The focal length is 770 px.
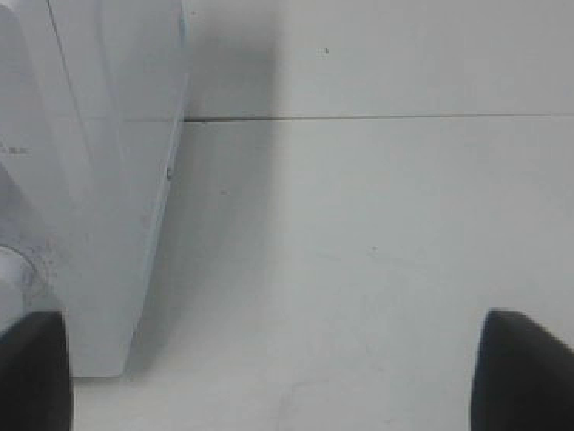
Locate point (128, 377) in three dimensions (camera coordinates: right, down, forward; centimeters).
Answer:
(-9.2, 9.4, 45.4)

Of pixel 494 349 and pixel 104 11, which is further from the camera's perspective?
pixel 104 11

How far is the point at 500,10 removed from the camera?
72.3 centimetres

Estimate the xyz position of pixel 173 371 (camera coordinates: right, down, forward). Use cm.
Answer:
(-6.6, 9.1, 45.6)

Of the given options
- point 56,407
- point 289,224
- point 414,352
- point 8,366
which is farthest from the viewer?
point 289,224

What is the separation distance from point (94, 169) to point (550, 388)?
30.2cm

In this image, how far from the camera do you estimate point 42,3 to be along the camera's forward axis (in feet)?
0.968

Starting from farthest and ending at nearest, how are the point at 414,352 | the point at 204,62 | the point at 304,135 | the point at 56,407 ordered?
the point at 204,62 → the point at 304,135 → the point at 414,352 → the point at 56,407

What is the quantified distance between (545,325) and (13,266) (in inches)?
12.03

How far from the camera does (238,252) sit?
1.705ft

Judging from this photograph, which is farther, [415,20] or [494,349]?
[415,20]

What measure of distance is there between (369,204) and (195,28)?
0.282m

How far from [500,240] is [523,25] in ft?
0.896

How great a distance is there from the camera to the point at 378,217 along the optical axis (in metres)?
0.539

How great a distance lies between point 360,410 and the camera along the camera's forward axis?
434mm

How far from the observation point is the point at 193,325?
0.479 m

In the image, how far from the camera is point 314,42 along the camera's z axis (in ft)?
2.282

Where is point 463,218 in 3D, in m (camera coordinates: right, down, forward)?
(0.122, 0.002, 0.535)

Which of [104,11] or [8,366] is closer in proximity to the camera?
[8,366]

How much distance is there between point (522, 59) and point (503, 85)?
0.143ft

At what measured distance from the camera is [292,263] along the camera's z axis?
1.678 ft

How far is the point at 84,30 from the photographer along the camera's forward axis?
0.348 m
